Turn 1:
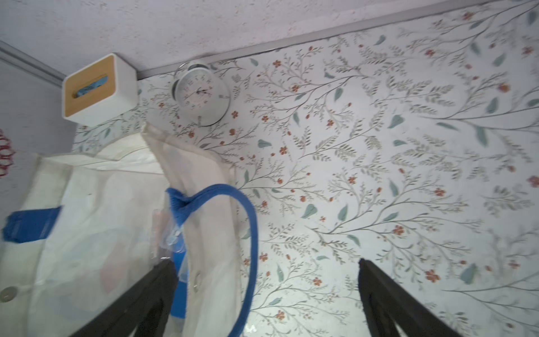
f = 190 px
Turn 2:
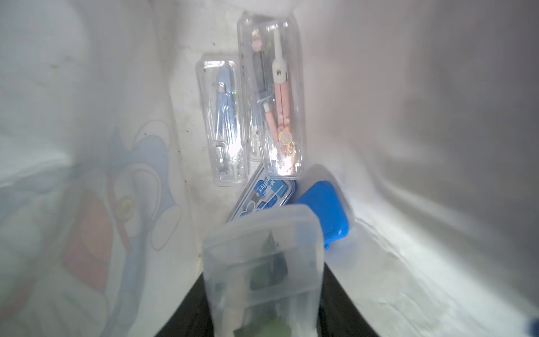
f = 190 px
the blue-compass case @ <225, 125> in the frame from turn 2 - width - 3.9 centimetres
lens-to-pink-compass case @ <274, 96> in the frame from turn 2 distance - 18.0 centimetres
